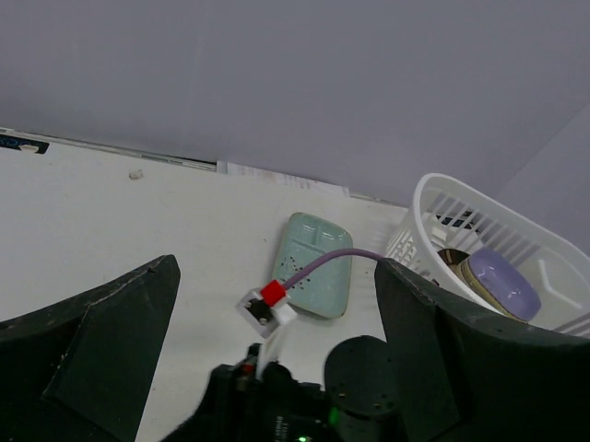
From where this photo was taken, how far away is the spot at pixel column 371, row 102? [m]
around 0.730 meters
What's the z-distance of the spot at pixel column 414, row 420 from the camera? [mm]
around 103 millimeters
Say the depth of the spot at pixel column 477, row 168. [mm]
around 905 millimeters
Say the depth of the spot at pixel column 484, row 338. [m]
around 0.067 meters
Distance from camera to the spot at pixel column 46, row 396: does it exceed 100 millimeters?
no
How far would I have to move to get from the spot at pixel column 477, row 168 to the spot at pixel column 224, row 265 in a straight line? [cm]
around 69.1 centimeters
